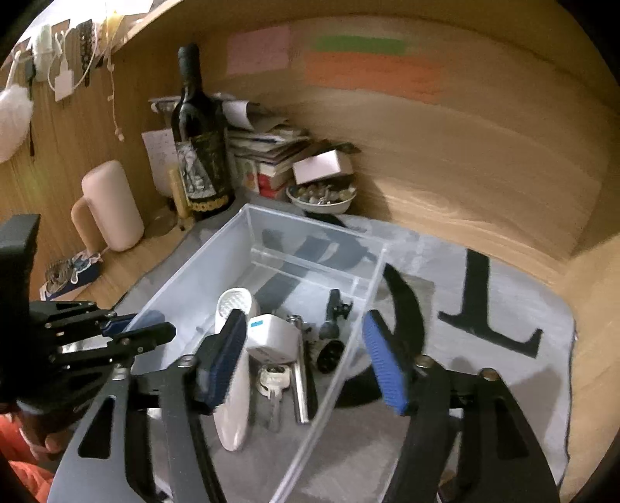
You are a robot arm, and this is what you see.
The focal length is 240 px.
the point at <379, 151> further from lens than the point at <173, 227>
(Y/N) N.
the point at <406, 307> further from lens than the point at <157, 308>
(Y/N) Y.
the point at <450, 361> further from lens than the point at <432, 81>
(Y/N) N.
